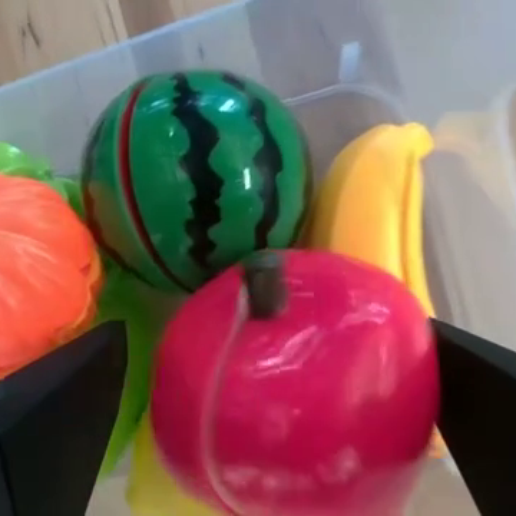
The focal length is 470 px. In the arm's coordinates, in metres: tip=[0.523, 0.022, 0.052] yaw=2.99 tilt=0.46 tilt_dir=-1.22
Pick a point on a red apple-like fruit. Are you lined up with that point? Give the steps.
Red apple-like fruit: pixel (294, 380)
Going straight down, the gripper lands at: (272, 338)
Error right in the image ~ 0.009 m
Error up in the image ~ -0.003 m
Image right, in the arm's axes = (cos(yaw), sin(yaw)) = (cos(2.99), sin(2.99)) = (-0.989, 0.151)
Image up, in the arm's axes = (-sin(yaw), cos(yaw)) = (-0.151, -0.989)
Move = error right * image right + error up * image up = 0.009 * (-0.989, 0.151) + (-0.003) * (-0.151, -0.989) = (-0.008, 0.004) m
New position = tip + move = (0.523, 0.022) + (-0.008, 0.004) = (0.515, 0.026) m
Length of the move = sqrt((-0.008)**2 + 0.004**2) = 0.009 m
Lined up (within 0.02 m)? 0.009 < 0.02, so yes
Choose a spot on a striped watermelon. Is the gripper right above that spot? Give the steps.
Striped watermelon: pixel (192, 171)
Going straight down, the gripper lands at: (272, 338)
Error right in the image ~ -0.014 m
Error up in the image ~ 0.036 m
Image right, in the arm's axes = (cos(yaw), sin(yaw)) = (cos(2.99), sin(2.99)) = (-0.989, 0.151)
Image up, in the arm's axes = (-sin(yaw), cos(yaw)) = (-0.151, -0.989)
Move = error right * image right + error up * image up = -0.014 * (-0.989, 0.151) + 0.036 * (-0.151, -0.989) = (0.008, -0.038) m
New position = tip + move = (0.523, 0.022) + (0.008, -0.038) = (0.531, -0.016) m
Length of the move = sqrt(0.008**2 + (-0.038)**2) = 0.039 m
Lined up (within 0.02 m)? 0.039 >= 0.02, so no
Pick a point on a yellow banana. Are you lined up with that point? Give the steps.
Yellow banana: pixel (380, 187)
Going straight down, the gripper lands at: (272, 338)
Error right in the image ~ 0.025 m
Error up in the image ~ 0.036 m
Image right, in the arm's axes = (cos(yaw), sin(yaw)) = (cos(2.99), sin(2.99)) = (-0.989, 0.151)
Image up, in the arm's axes = (-sin(yaw), cos(yaw)) = (-0.151, -0.989)
Move = error right * image right + error up * image up = 0.025 * (-0.989, 0.151) + 0.036 * (-0.151, -0.989) = (-0.030, -0.032) m
New position = tip + move = (0.523, 0.022) + (-0.030, -0.032) = (0.493, -0.010) m
Length of the move = sqrt((-0.030)**2 + (-0.032)**2) = 0.044 m
Lined up (within 0.02 m)? 0.044 >= 0.02, so no
